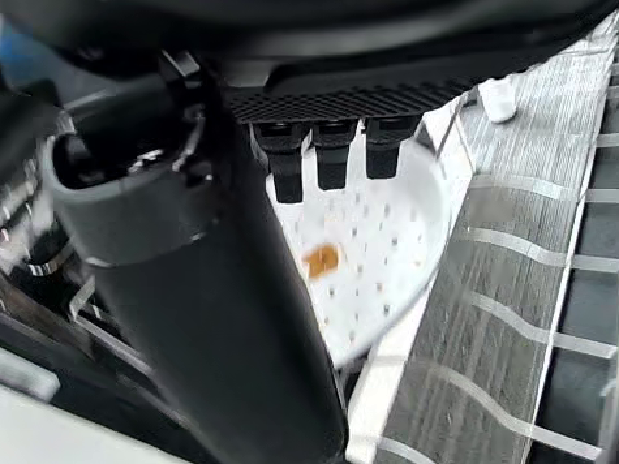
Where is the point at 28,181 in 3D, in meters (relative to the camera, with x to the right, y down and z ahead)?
(-0.215, -0.038, 0.284)

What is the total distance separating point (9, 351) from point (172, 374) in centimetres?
29.1

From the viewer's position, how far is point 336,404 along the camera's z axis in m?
0.094

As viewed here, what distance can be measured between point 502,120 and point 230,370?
3.400ft

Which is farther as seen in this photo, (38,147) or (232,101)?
(38,147)

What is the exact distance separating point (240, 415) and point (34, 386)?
0.977 ft

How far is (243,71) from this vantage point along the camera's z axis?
59 millimetres

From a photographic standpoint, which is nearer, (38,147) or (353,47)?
(353,47)

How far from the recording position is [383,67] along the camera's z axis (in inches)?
2.36

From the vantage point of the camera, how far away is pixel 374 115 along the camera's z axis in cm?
8.6

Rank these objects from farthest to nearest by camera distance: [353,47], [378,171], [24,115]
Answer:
[24,115], [378,171], [353,47]

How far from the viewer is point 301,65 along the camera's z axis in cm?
5.8

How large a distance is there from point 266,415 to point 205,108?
0.061 m

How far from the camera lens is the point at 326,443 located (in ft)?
0.311

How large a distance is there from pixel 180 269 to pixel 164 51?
32 millimetres

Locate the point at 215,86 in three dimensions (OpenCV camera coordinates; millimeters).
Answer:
(-15, -23, 60)

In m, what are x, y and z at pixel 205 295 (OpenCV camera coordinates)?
(-0.017, 0.011, 0.065)

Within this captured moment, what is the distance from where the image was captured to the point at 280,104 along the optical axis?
0.242ft

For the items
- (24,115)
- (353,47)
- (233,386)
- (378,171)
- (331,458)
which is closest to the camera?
(353,47)

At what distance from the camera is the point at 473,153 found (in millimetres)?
942

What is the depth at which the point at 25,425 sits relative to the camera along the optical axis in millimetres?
285

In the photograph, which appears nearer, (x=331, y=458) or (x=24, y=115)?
(x=331, y=458)

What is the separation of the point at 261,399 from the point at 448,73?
0.068 m
